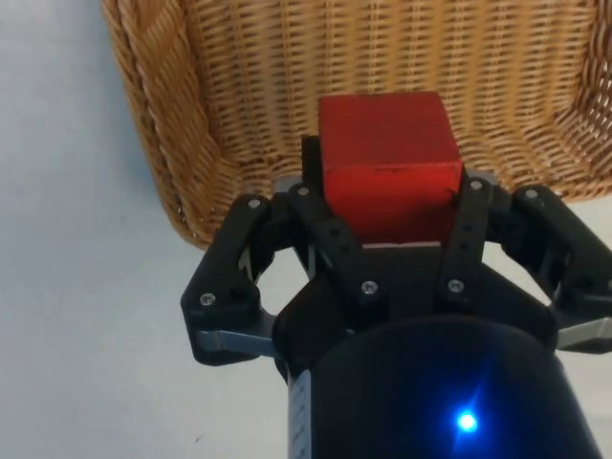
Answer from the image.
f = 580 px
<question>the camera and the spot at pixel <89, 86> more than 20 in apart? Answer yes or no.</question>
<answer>No.</answer>
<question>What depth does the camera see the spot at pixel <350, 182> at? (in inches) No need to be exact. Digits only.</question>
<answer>7</answer>
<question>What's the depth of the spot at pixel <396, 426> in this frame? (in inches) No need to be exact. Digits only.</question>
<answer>4</answer>
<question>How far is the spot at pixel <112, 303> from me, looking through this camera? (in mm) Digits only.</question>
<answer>465</answer>
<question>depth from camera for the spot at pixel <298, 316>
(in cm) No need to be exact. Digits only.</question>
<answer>14</answer>
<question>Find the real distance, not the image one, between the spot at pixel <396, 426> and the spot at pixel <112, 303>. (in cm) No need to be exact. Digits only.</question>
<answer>40</answer>
